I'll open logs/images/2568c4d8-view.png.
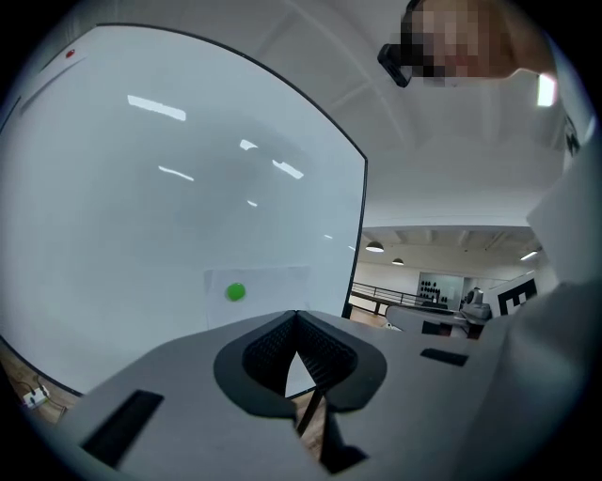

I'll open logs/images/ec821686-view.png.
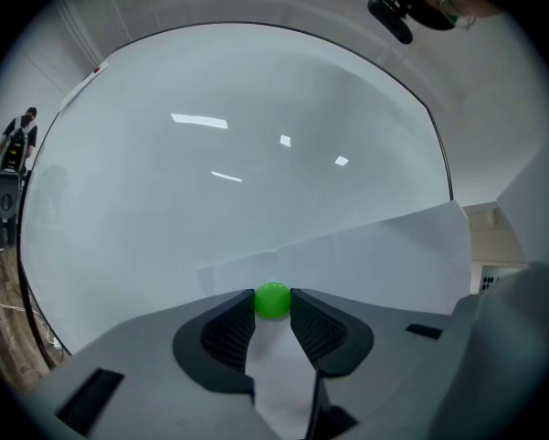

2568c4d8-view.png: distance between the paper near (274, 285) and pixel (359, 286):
6.678 m
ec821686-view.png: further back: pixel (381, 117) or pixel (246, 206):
Pixel (381, 117)
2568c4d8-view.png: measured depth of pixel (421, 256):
4.563 m
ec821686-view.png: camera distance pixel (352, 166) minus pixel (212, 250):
0.025 m
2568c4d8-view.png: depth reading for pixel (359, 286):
6.039 m
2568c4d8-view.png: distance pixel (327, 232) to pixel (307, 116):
0.327 m
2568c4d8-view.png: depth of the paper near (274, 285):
0.270 m
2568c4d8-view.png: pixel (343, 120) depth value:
1.970 m
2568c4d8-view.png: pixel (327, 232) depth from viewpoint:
0.361 m
